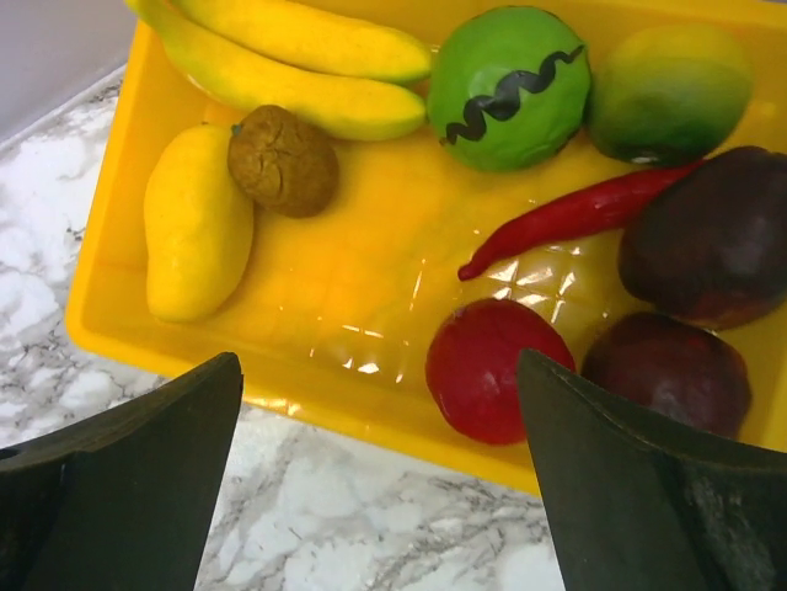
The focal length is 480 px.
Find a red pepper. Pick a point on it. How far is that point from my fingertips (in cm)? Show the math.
Where the fingertips would meet: pixel (376, 362), depth ≈ 14.9 cm
Red pepper: pixel (605, 206), depth ≈ 25.8 cm
Forward = object depth − fingertip depth = 25.8 − 14.9 = 10.9 cm
Right of the fingertips ≈ 11.8 cm
Down from the fingertips ≈ -6.9 cm
Straight-line distance = √(forward² + right² + down²) = √(10.9² + 11.8² + (-6.9)²) = 17.5 cm
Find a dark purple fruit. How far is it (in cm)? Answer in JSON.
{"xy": [659, 362], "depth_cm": 21.9}
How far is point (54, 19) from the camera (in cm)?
29.7
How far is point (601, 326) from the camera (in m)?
0.282
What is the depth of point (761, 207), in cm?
19.2
